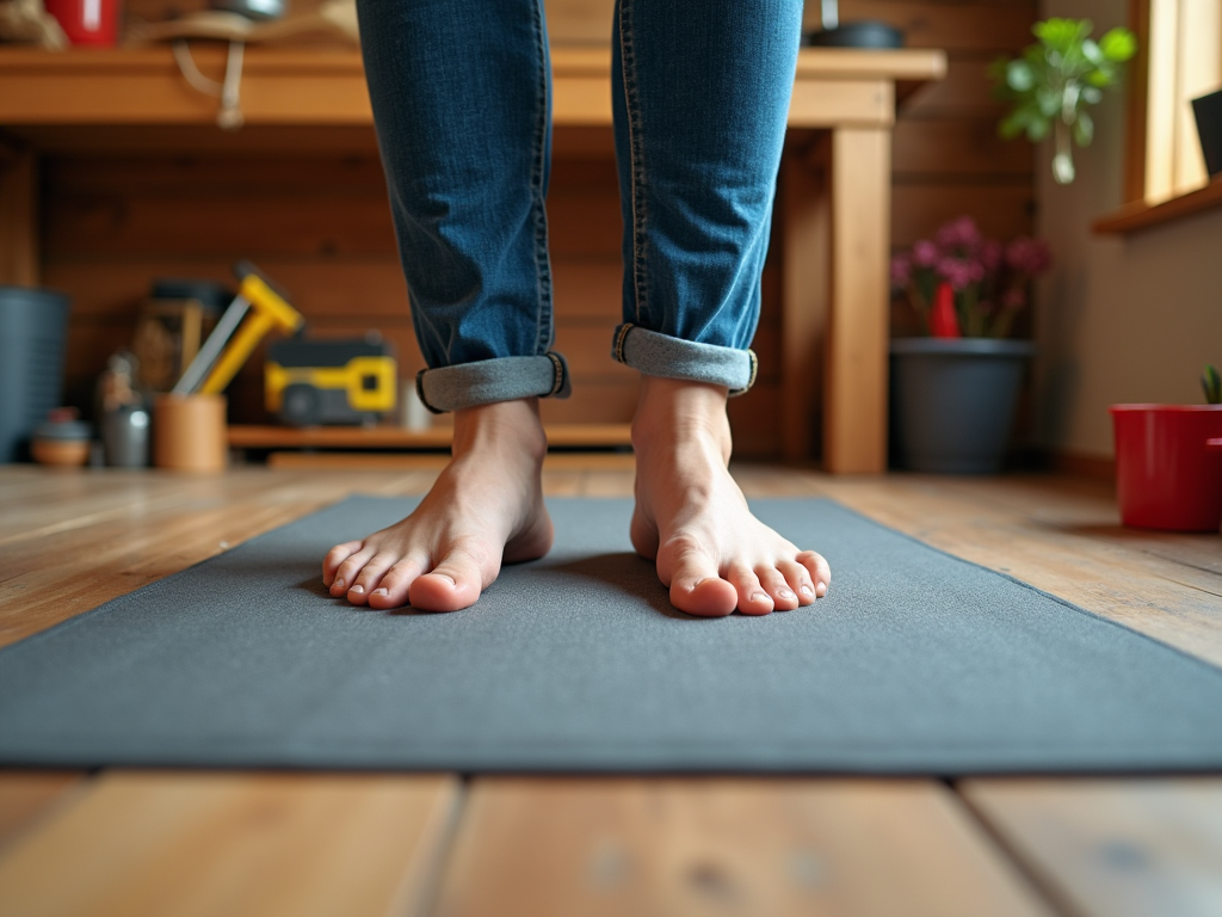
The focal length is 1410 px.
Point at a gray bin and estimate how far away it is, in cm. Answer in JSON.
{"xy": [955, 401], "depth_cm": 194.6}
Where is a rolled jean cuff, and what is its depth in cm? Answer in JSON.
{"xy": [493, 382], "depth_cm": 112.2}
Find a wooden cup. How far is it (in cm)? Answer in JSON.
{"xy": [190, 434], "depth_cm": 203.6}
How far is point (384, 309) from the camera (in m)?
2.30
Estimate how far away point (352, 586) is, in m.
1.03
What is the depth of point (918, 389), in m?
1.97
